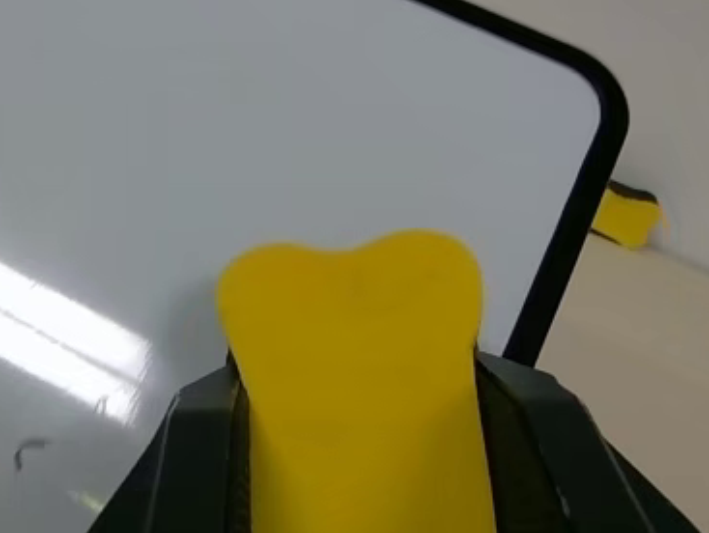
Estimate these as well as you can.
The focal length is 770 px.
The distance between the camera and the yellow eraser located at (366, 497) comes out to 8.5 cm.
In this image, the depth of the surface at (283, 423) is roughly 8.9 cm.
The camera sees the surface at (483, 437) at a depth of 9.0 cm.
